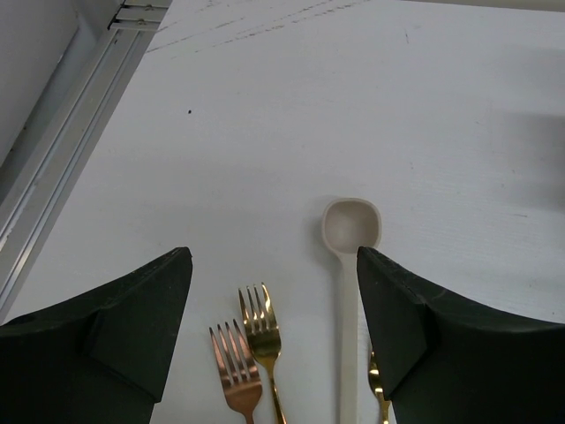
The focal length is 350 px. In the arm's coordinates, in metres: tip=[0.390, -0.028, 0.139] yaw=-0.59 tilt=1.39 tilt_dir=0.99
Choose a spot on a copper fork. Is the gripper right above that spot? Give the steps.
Copper fork: at (234, 372)
Going straight down, the gripper lands at: (285, 318)
Gap right in the picture ≈ -0.035 m
Gap up in the picture ≈ -0.037 m
Picture right, in the arm's axes = (cos(yaw), sin(yaw)) = (cos(-0.59), sin(-0.59)) = (0.831, -0.556)
Picture up, in the arm's axes = (-sin(yaw), cos(yaw)) = (0.556, 0.831)
Move = gap right × picture right + gap up × picture up = -0.035 × (0.831, -0.556) + (-0.037) × (0.556, 0.831) = (-0.050, -0.011) m
Target = tip + move = (0.390, -0.028) + (-0.050, -0.011) = (0.340, -0.039) m
Distance to move = √((-0.050)² + (-0.011)²) = 0.051 m
Lined up (within 0.02 m)? 0.051 ≥ 0.02, so no
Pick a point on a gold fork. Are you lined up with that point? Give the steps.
Gold fork: at (258, 322)
Going straight down, the gripper lands at: (285, 318)
Gap right in the picture ≈ -0.019 m
Gap up in the picture ≈ -0.004 m
Picture right, in the arm's axes = (cos(yaw), sin(yaw)) = (cos(-0.59), sin(-0.59)) = (0.831, -0.556)
Picture up, in the arm's axes = (-sin(yaw), cos(yaw)) = (0.556, 0.831)
Move = gap right × picture right + gap up × picture up = -0.019 × (0.831, -0.556) + (-0.004) × (0.556, 0.831) = (-0.018, 0.007) m
Target = tip + move = (0.390, -0.028) + (-0.018, 0.007) = (0.372, -0.021) m
Distance to move = √((-0.018)² + 0.007²) = 0.019 m
Lined up (within 0.02 m)? 0.019 < 0.02, so yes
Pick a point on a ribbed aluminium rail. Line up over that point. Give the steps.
Ribbed aluminium rail: at (61, 150)
Going straight down, the gripper lands at: (285, 318)
Gap right in the picture ≈ -0.236 m
Gap up in the picture ≈ 0.179 m
Picture right, in the arm's axes = (cos(yaw), sin(yaw)) = (cos(-0.59), sin(-0.59)) = (0.831, -0.556)
Picture up, in the arm's axes = (-sin(yaw), cos(yaw)) = (0.556, 0.831)
Move = gap right × picture right + gap up × picture up = -0.236 × (0.831, -0.556) + 0.179 × (0.556, 0.831) = (-0.097, 0.280) m
Target = tip + move = (0.390, -0.028) + (-0.097, 0.280) = (0.293, 0.252) m
Distance to move = √((-0.097)² + 0.280²) = 0.296 m
Lined up before the move (within 0.02 m)? 0.296 ≥ 0.02, so no
